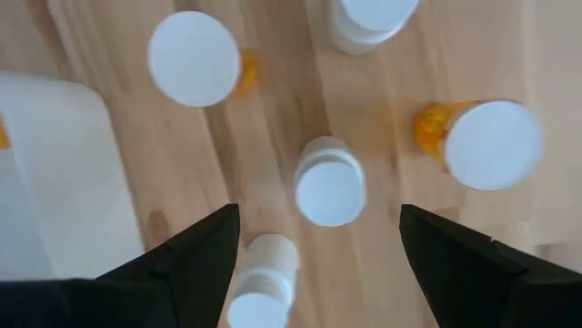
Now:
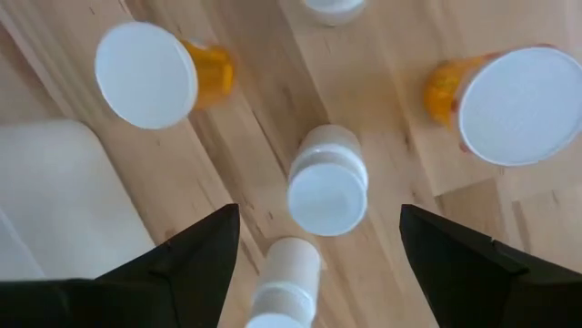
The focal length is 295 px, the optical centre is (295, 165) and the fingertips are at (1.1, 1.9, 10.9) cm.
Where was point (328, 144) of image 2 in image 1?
[336, 150]
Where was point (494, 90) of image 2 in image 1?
[476, 127]
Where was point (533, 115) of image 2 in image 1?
[501, 152]
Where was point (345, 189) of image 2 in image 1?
[350, 187]
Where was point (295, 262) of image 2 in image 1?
[278, 255]
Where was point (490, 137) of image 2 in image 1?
[469, 163]
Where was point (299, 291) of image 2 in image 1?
[280, 277]
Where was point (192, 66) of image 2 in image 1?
[238, 60]
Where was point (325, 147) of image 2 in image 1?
[333, 151]
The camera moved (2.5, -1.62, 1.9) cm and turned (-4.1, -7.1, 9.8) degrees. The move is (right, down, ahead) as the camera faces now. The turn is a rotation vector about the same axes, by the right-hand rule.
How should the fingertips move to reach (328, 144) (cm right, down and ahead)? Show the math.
Match in image 1: (336, 150)
Lens distortion: small
Without the rotation = (336, 150) rotated by (4.1, 7.1, -9.8) degrees = (369, 118)
Parallax in x = 369 - 328 = 41 px
Pixels from centre = 369 - 295 = 74 px
Depth = (focal length * move right - pixels from centre * move ahead) / parallax = (295 * 2.5 - 74 * 1.9) / 41 = (737.5 - 140.6) / 41 = 596.9 / 41 = 14.6 cm
Right of the camera = (x - centre x) * depth / focal length = (328 - 295) * 14.6 / 295 = 1.6 cm
Down from the camera = (y - centre y) * depth / focal length = (144 - 165) * 14.6 / 295 = -1.0 cm
From the fingertips = (right, down, depth) - fingertips = (1.6, -1.0, 14.6) - (1.1, 1.9, 10.9) = (0.5, -2.9, 3.7) cm
Would the fingertips close on that exact spot? no
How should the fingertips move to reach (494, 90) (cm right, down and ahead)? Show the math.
Match in image 1: (476, 127)
Lens distortion: small
Without the rotation = (476, 127) rotated by (4.1, 7.1, -9.8) degrees = (522, 64)
Parallax in x = 522 - 494 = 28 px
Pixels from centre = 522 - 295 = 227 px
Depth = (focal length * move right - pixels from centre * move ahead) / parallax = (295 * 2.5 - 227 * 1.9) / 28 = (737.5 - 431.3) / 28 = 306.2 / 28 = 10.9 cm
Right of the camera = (x - centre x) * depth / focal length = (494 - 295) * 10.9 / 295 = 7.4 cm
Down from the camera = (y - centre y) * depth / focal length = (90 - 165) * 10.9 / 295 = -2.8 cm
From the fingertips = (right, down, depth) - fingertips = (7.4, -2.8, 10.9) - (1.1, 1.9, 10.9) = (6.3, -4.7, 0.0) cm
Would the fingertips close on that exact spot? no
